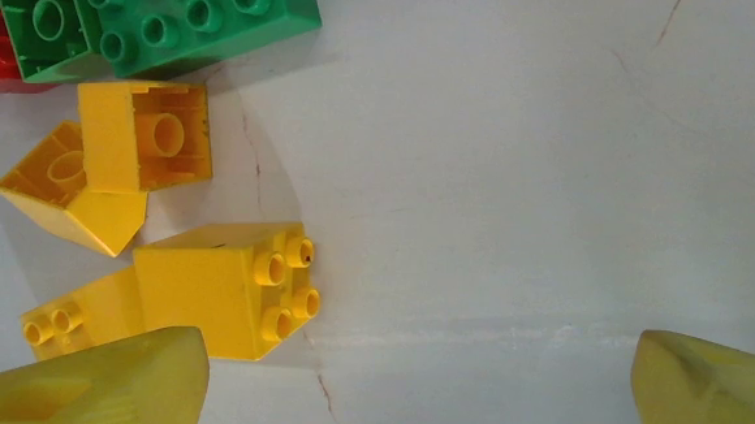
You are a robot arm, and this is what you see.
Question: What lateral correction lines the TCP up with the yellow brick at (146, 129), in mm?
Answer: 79 millimetres to the left

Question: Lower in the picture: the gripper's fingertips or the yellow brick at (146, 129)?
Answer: the gripper's fingertips

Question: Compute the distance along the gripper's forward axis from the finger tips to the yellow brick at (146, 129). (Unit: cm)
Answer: 6.7 centimetres

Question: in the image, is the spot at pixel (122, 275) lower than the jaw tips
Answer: no

